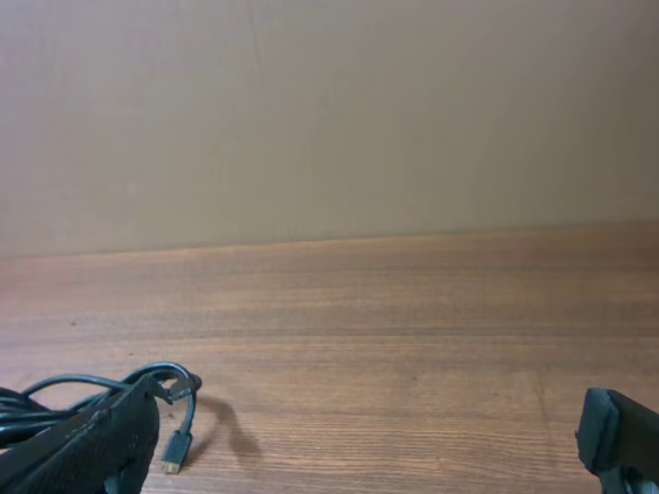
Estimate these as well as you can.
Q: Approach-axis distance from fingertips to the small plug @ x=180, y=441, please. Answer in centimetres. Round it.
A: 17
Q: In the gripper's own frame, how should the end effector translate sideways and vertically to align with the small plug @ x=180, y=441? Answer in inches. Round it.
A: 6 to the left; 8 down
